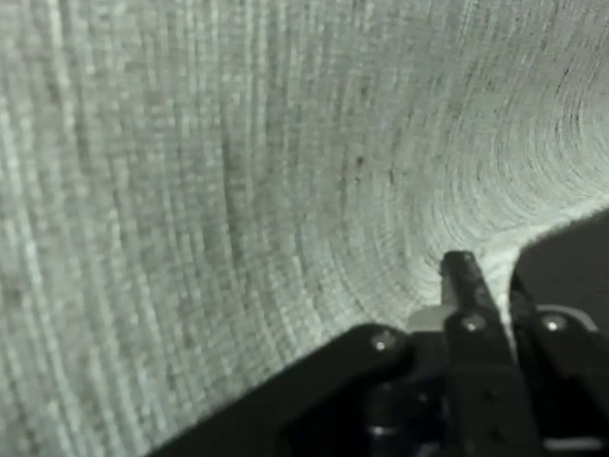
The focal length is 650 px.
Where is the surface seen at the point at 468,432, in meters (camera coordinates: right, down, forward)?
(0.023, 0.028, 0.089)

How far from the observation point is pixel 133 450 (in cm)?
13.8

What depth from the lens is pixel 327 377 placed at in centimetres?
11.0

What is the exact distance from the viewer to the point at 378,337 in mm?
120

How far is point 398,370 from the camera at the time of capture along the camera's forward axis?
0.118 m

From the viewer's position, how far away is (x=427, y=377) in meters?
0.121

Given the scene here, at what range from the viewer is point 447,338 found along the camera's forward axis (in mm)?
122

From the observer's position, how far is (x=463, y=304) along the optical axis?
137 millimetres

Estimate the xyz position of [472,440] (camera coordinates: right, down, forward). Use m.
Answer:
(0.023, 0.029, 0.087)

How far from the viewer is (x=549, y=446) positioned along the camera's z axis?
0.312 feet

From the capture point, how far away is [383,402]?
0.390 ft
